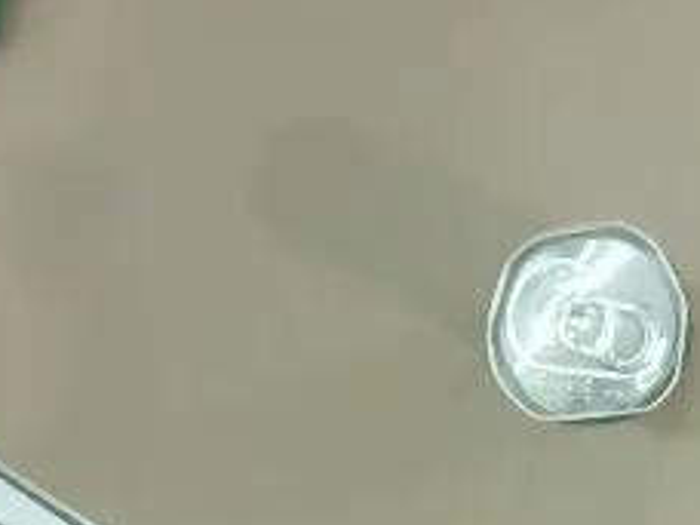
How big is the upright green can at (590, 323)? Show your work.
True span ≈ 4.9 cm
Endpoints: (486, 323), (689, 323)
Apparent span = 689 − 486 = 203 px
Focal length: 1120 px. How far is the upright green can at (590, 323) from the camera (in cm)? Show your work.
Depth = focal length × true span / apparent span = 1120 × 4.9 / 203 = 27.0 cm
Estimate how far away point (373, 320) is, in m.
0.411
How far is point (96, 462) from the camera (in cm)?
44.5
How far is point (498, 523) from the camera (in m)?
0.396
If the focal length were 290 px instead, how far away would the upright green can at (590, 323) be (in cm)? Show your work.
Depth = focal length × true span / apparent span = 290 × 4.9 / 203 = 7.0 cm
